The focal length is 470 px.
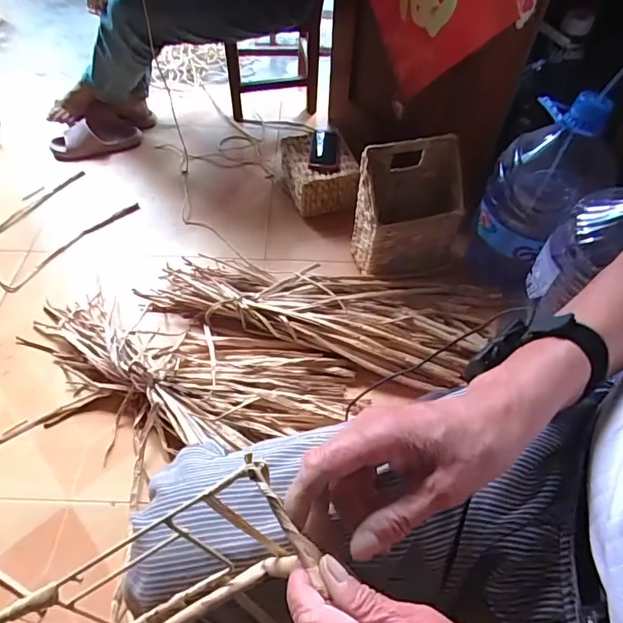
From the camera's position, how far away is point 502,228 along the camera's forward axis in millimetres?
965

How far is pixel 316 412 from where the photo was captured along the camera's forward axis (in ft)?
2.941

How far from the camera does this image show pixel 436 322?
100.4 centimetres

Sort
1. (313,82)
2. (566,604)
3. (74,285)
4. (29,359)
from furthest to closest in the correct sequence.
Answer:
1. (313,82)
2. (74,285)
3. (29,359)
4. (566,604)

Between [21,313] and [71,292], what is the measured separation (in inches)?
4.54

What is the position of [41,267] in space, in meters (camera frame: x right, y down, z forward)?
(-0.663, -0.108, 1.143)

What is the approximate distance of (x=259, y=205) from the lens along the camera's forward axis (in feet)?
4.265

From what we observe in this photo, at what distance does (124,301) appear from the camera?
1090 millimetres

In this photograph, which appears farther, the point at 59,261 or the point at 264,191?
the point at 264,191

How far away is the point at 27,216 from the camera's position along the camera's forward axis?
124.4 cm

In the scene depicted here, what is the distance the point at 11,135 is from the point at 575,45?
1.527 metres

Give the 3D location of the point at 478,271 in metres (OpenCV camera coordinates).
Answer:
(0.391, -0.095, 1.092)

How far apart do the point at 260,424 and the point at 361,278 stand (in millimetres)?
420

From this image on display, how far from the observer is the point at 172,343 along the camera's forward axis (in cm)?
98.6

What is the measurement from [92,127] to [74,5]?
114.4 cm

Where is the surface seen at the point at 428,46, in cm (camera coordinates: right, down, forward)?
(27.4, -62.0, 108.9)

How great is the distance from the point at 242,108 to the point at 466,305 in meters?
1.017

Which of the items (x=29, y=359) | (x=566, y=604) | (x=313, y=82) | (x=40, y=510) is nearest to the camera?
(x=566, y=604)

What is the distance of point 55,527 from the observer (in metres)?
0.794

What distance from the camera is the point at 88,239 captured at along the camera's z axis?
1207mm

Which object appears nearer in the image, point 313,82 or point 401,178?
point 401,178

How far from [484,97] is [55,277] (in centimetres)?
106.0

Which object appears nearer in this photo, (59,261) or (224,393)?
(224,393)
